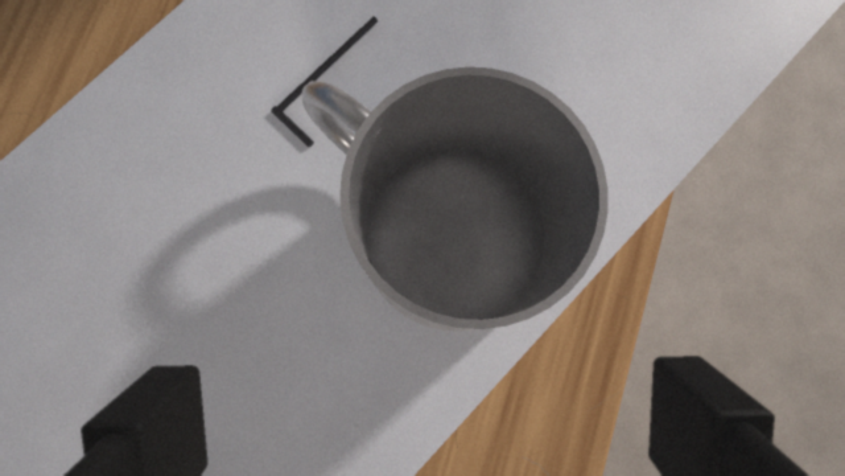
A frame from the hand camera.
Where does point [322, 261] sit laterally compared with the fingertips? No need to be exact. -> 48 millimeters to the left
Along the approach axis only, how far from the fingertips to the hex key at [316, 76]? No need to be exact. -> 196 millimeters
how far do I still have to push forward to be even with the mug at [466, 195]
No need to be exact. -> 177 millimeters
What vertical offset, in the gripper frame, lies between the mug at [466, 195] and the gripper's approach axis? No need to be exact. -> 22 millimeters up
